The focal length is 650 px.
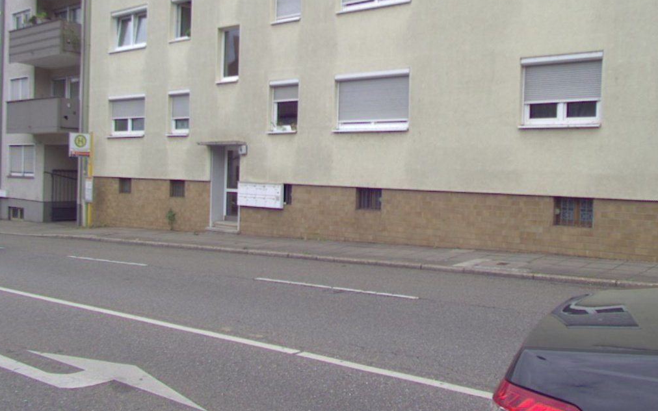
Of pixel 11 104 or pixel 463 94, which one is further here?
pixel 11 104

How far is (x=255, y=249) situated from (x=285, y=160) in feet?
9.10

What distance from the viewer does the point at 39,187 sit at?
2609 cm

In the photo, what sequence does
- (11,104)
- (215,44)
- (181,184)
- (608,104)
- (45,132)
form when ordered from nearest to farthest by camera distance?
(608,104), (215,44), (181,184), (45,132), (11,104)

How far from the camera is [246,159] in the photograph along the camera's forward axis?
717 inches

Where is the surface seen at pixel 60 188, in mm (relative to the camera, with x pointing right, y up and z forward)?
(-10890, 676, 26495)

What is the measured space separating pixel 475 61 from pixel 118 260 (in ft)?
28.4

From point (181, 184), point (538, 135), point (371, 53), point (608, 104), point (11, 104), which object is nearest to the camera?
point (608, 104)

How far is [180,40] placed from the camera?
2038 centimetres

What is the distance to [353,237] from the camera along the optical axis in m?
15.9

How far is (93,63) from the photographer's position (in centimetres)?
2334

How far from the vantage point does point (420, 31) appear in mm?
14434

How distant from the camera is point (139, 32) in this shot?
2221 cm

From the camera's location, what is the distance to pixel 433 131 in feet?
47.0

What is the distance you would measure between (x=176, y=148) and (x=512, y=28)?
11353 millimetres

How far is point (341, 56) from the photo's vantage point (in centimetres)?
1595

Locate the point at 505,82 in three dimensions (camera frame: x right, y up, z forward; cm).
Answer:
(364, 247, 1319)

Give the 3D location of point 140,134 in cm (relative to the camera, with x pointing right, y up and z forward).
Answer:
(-632, 234, 2179)

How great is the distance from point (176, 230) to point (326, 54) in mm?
7665

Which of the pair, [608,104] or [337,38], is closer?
[608,104]

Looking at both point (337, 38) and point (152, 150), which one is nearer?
point (337, 38)

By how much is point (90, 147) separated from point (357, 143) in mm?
11583

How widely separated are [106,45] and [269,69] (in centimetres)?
832
